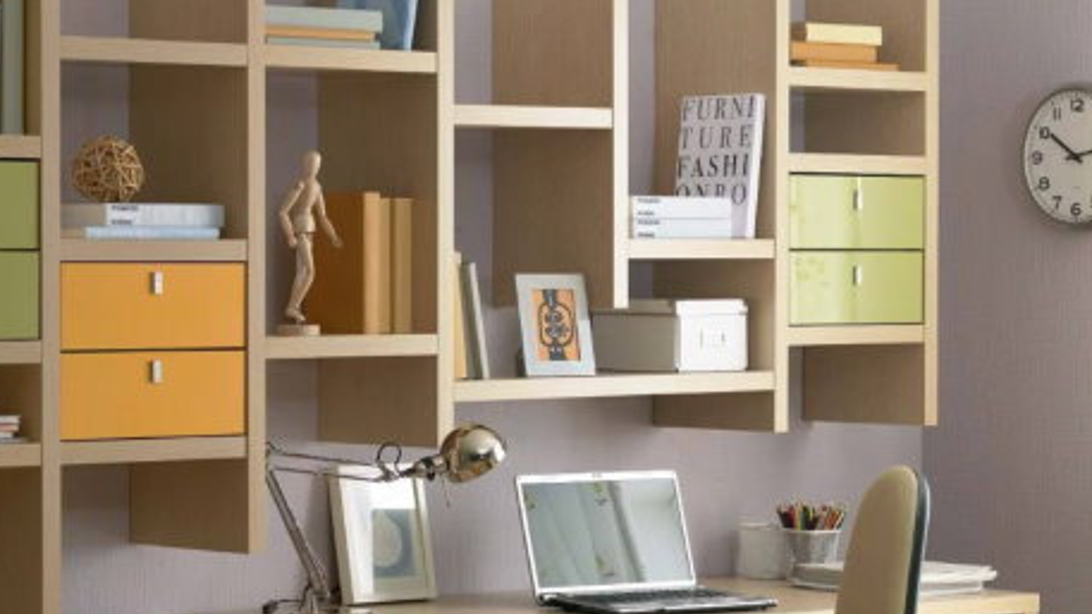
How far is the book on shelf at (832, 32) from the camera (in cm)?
569.5
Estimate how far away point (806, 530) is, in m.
5.863
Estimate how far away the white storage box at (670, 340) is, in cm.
553.9
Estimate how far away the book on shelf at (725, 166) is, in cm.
560.2
